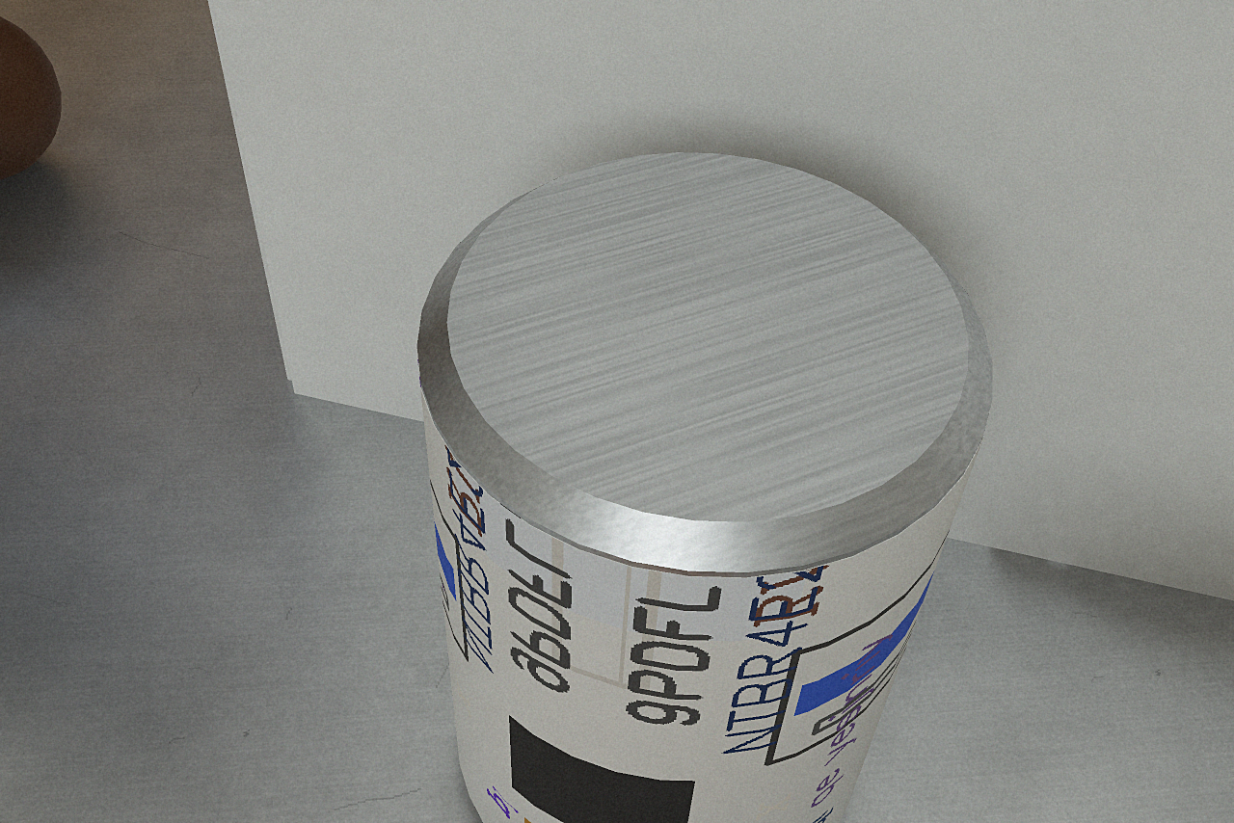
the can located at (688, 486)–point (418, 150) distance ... 11.6 centimetres
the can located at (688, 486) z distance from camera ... 15.5 centimetres
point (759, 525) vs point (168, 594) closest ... point (759, 525)
